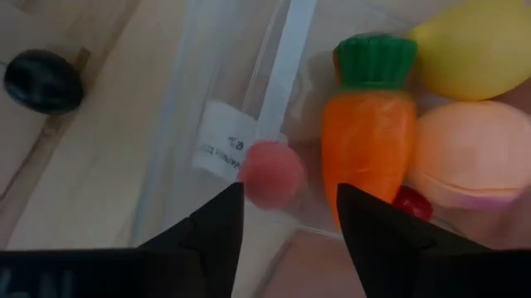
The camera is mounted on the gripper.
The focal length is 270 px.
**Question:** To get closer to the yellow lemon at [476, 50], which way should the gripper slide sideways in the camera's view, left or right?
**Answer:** right

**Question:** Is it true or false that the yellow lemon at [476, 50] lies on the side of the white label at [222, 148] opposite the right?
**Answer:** false

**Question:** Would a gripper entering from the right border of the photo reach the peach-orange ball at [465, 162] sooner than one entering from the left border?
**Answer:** yes

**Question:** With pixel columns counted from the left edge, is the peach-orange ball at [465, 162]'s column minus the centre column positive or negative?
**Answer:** positive

